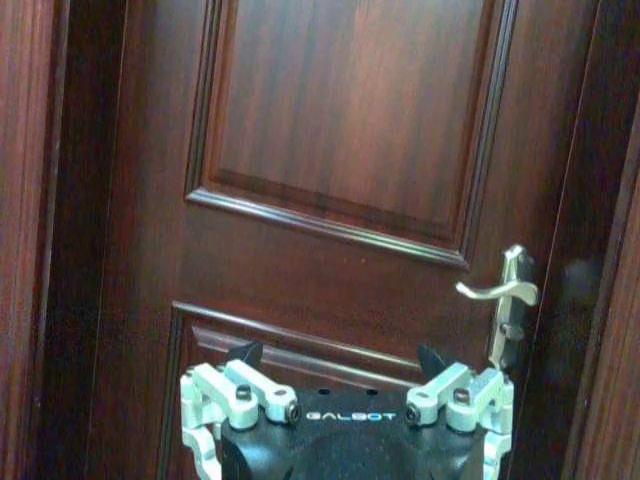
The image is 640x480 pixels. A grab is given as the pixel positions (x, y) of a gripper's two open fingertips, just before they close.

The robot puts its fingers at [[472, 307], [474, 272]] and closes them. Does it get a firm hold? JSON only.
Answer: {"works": true}

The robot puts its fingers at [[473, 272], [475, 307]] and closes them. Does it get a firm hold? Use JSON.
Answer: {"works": true}

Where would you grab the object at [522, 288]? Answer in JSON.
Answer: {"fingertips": [[484, 303], [487, 271]]}

